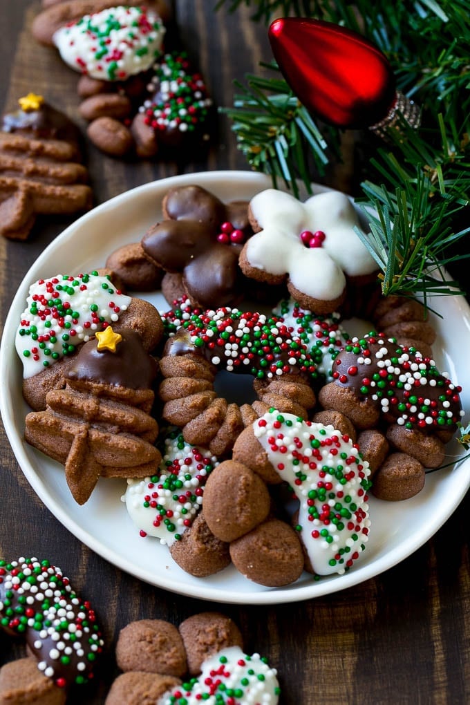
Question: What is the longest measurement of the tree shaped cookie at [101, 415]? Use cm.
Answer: ~4.8 centimetres

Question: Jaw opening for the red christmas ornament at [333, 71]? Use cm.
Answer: ~2.5 centimetres

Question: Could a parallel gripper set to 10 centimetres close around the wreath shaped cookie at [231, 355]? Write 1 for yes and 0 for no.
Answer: 1

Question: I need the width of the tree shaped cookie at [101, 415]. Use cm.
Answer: ~3.2 centimetres

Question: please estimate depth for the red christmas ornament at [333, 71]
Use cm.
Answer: ~31.0 centimetres

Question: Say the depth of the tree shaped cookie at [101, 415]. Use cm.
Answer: ~30.5 centimetres

